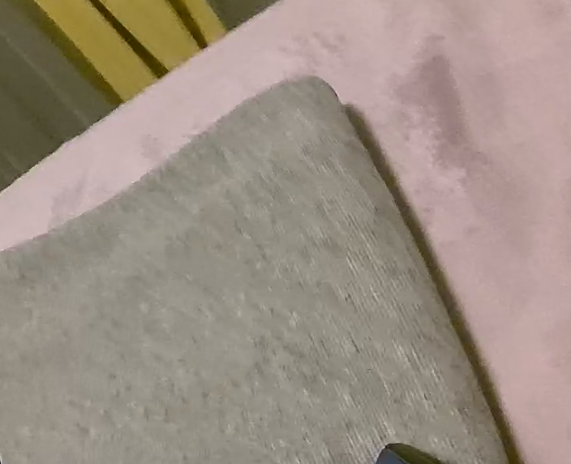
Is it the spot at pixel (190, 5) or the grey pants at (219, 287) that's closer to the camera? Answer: grey pants at (219, 287)
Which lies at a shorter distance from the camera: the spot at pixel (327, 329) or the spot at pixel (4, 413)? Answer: spot at pixel (327, 329)
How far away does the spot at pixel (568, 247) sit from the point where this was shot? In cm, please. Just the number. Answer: 17.5
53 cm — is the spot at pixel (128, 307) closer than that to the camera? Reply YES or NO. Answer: YES.
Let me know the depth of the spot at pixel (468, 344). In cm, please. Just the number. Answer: 18.0
